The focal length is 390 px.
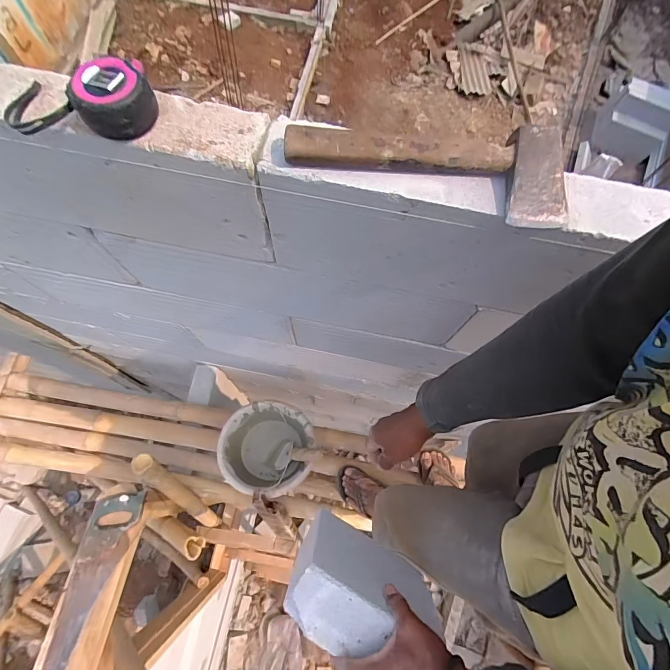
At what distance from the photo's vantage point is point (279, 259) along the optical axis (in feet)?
1.83

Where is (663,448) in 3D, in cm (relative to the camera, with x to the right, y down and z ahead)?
(19.0, 6.5, 21.9)

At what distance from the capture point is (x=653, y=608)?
0.17 metres

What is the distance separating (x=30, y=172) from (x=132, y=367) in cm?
158.2

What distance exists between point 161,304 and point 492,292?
70.3 centimetres

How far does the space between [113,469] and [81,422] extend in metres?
0.21

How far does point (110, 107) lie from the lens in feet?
1.16

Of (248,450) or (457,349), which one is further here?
(248,450)

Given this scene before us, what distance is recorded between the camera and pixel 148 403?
1326 mm

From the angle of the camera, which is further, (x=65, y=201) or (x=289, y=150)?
(x=65, y=201)

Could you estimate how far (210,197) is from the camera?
44.6 cm

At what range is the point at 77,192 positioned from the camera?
500 millimetres

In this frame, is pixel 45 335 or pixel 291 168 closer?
pixel 291 168

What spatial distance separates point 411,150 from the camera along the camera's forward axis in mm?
367

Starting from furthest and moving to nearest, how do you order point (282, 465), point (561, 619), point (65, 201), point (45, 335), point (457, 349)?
point (45, 335), point (282, 465), point (457, 349), point (65, 201), point (561, 619)

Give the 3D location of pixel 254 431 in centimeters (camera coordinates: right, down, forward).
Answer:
(-25.0, 30.3, 121.4)

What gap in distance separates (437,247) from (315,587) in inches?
16.65

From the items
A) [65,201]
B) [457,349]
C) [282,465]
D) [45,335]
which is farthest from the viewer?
[45,335]

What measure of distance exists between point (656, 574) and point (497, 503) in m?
0.41

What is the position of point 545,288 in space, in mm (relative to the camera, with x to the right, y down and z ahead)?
(269, -59, 485)

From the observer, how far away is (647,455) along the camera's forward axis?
0.762ft

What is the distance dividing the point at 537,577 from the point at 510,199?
384 millimetres

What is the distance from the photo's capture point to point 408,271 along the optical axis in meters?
0.51
